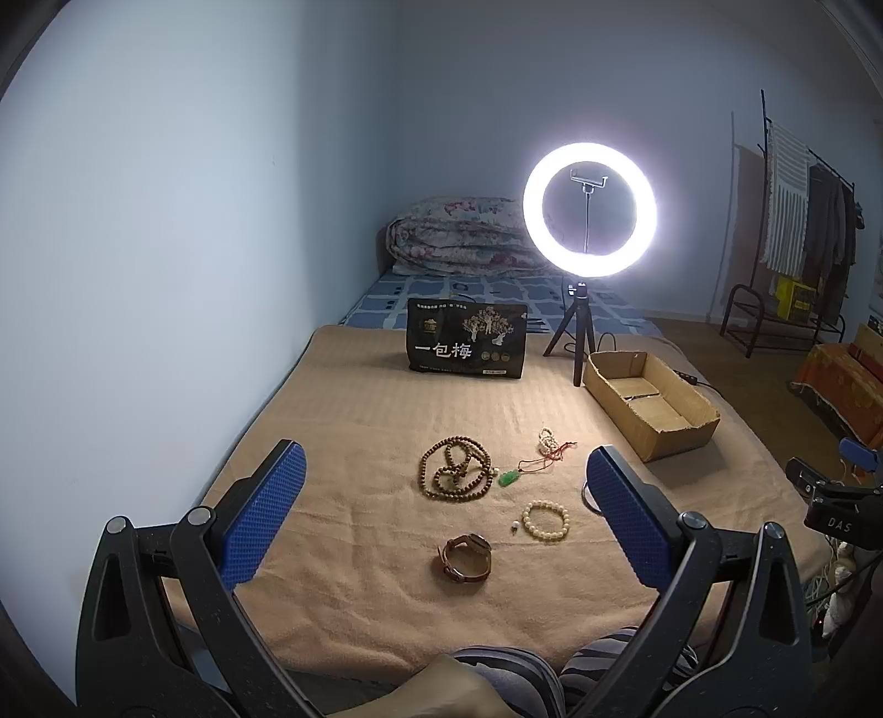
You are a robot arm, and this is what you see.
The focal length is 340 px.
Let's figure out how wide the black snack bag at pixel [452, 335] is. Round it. About 14cm.
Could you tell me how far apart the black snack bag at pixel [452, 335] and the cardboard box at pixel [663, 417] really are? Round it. Straight line: 45cm.
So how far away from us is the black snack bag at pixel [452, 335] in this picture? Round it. 67cm.
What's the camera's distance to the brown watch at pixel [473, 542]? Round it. Its depth is about 34cm.
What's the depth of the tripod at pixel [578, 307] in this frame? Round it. I'd say 66cm.
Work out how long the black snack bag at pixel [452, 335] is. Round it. That's around 24cm.
